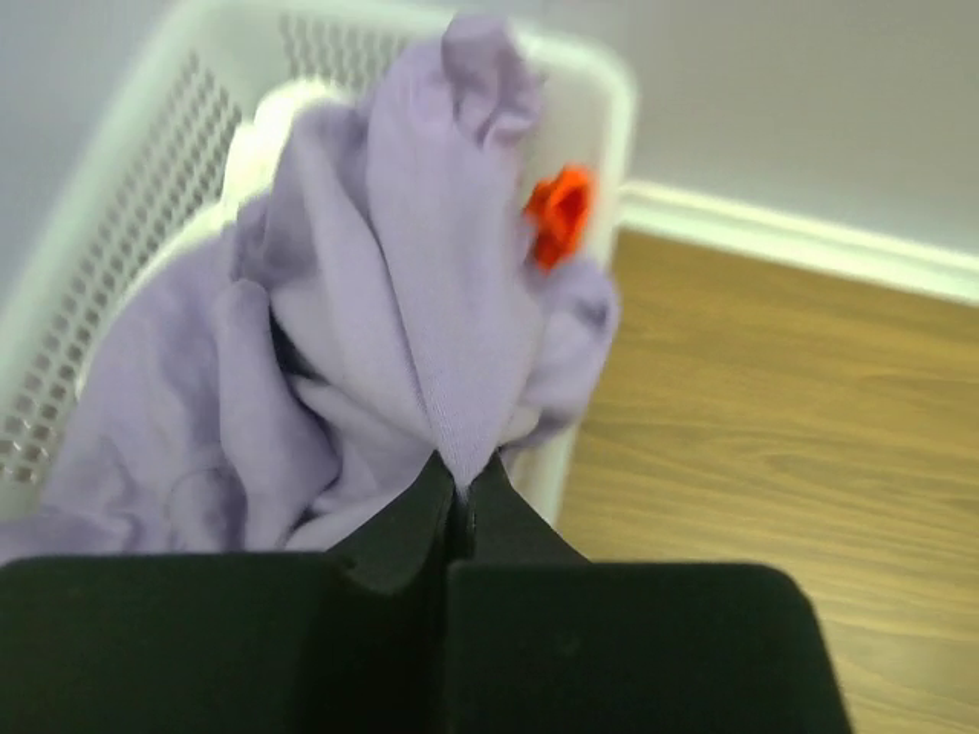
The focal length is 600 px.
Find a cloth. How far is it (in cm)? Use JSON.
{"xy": [256, 146], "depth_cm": 36.9}
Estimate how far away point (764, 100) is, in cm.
33.4
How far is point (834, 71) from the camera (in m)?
0.307
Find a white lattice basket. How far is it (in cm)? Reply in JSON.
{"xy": [150, 167], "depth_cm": 32.3}
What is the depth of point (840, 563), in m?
0.356
